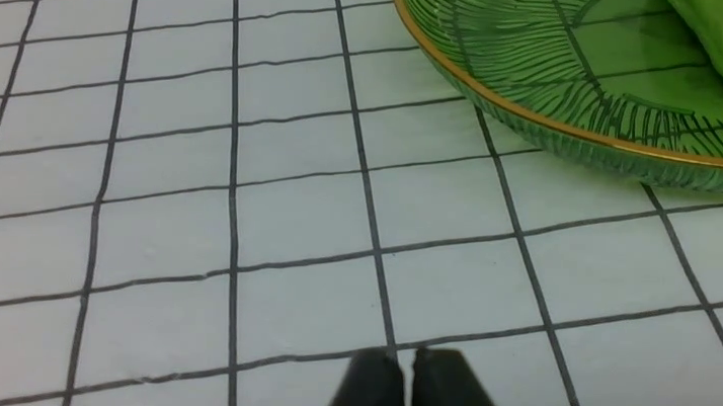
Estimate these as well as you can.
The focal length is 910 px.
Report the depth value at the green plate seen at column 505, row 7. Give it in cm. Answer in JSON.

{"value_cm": 40}

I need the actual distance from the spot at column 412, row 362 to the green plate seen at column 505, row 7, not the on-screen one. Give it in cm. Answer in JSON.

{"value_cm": 20}

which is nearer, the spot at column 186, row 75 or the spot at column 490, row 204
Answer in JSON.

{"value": "spot at column 490, row 204"}

